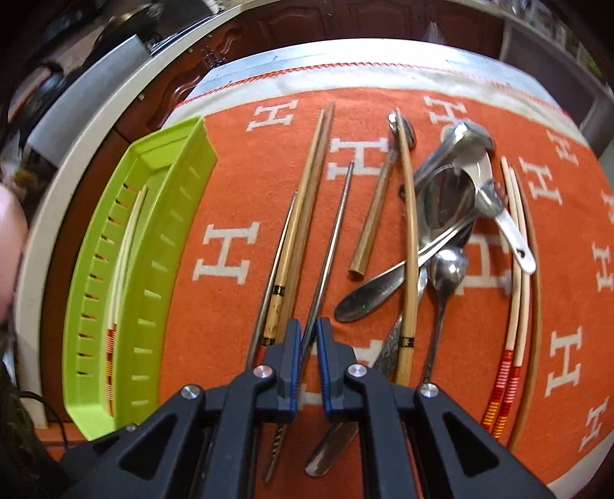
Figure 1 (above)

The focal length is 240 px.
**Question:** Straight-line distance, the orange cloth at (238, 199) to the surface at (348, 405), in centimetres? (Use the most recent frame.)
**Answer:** I'd say 16 centimeters.

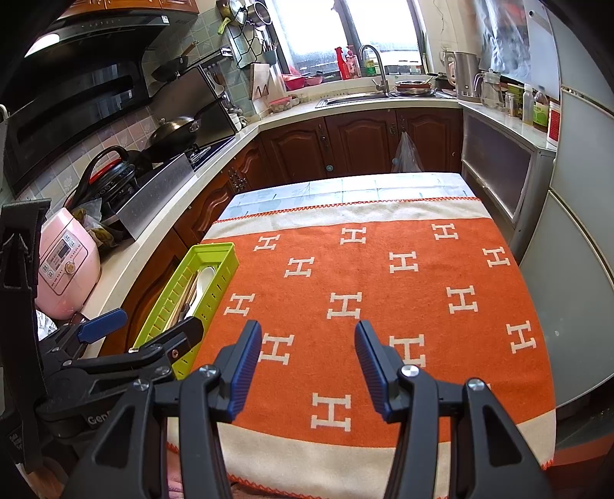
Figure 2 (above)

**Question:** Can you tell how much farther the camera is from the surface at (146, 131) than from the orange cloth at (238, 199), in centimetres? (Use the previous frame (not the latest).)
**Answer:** That's about 15 centimeters.

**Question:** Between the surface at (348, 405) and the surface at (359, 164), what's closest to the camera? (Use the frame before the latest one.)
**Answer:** The surface at (348, 405) is nearer the lens.

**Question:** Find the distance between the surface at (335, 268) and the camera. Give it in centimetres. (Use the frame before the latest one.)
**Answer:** Depth: 14 centimeters.

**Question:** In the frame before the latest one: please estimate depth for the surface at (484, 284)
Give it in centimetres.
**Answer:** Looks like 11 centimeters.

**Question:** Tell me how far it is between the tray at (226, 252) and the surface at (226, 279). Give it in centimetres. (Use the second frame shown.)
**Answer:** That's roughly 6 centimeters.

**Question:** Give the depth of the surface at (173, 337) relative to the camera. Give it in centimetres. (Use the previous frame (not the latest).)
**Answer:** Roughly 15 centimeters.

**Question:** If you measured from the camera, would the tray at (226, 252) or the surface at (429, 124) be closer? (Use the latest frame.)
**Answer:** The nearer one is the tray at (226, 252).

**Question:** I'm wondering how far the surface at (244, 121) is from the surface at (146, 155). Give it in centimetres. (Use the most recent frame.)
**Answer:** About 61 centimeters apart.

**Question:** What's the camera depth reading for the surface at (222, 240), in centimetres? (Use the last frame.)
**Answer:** The depth is 52 centimeters.

